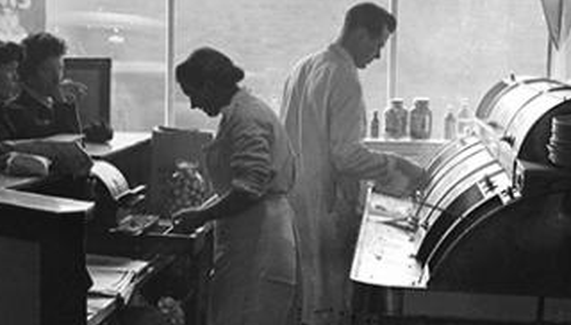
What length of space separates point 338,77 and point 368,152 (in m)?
0.40

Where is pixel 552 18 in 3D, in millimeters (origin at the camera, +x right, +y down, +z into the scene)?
(1490, -802, 6890)

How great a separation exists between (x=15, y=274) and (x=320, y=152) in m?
2.75

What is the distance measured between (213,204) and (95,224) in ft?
1.64

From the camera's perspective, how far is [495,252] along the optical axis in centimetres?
387

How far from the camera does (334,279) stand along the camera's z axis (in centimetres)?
618

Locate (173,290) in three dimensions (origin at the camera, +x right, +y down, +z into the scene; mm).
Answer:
(-519, 594, 5664)

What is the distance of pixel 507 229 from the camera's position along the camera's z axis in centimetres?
387

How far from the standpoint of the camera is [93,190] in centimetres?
496

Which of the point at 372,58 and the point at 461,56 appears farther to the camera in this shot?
the point at 461,56

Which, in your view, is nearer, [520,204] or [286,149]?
[520,204]

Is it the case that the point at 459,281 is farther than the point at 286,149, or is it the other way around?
the point at 286,149

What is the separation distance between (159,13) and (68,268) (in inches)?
164

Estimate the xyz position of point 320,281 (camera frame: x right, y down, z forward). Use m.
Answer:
(0.18, 0.60, 6.16)

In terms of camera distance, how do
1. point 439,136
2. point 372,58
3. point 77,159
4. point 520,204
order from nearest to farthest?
1. point 520,204
2. point 77,159
3. point 372,58
4. point 439,136

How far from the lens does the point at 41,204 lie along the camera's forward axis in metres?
3.56

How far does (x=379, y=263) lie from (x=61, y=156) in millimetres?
1296

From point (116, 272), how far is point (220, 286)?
653mm

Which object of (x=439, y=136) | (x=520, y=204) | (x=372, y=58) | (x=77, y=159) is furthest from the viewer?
(x=439, y=136)

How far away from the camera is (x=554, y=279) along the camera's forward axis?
12.6 feet

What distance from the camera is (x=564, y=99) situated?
417 centimetres

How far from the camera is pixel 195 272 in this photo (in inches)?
234

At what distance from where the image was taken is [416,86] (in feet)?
24.4
